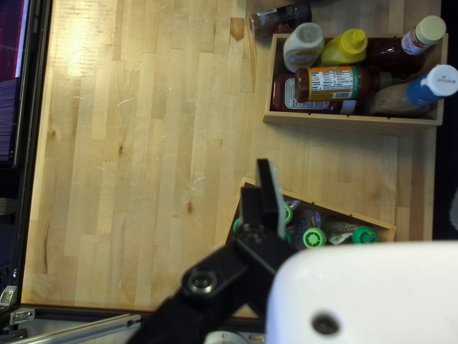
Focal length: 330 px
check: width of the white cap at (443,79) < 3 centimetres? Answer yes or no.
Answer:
No
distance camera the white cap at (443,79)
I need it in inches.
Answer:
16.8 inches or so.
